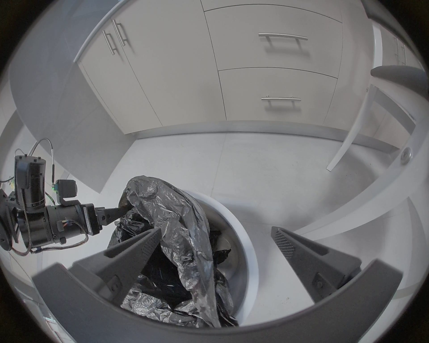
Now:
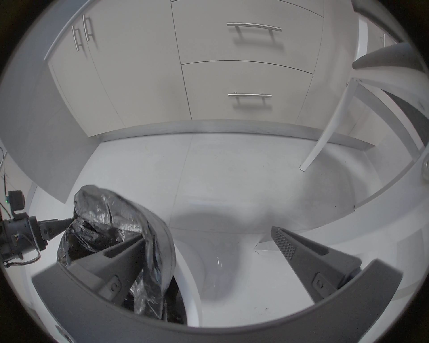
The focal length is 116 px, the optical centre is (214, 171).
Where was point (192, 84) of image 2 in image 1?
[227, 88]
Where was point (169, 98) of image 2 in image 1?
[205, 101]
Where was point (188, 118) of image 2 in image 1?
[223, 119]
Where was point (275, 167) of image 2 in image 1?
[303, 167]
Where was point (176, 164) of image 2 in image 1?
[212, 161]
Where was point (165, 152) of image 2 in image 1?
[200, 150]
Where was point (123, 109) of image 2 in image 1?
[161, 110]
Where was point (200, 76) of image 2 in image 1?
[235, 82]
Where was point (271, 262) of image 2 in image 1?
hidden
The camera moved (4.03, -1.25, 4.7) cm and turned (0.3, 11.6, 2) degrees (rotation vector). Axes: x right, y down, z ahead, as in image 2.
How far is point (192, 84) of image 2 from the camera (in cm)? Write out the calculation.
Same point in image 1: (227, 88)
Lens distortion: too large to triangulate
Estimated depth ≈ 34.3 cm
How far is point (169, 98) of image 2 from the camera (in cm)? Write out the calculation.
Same point in image 1: (205, 101)
Lens distortion: too large to triangulate
Estimated depth ≈ 38.7 cm
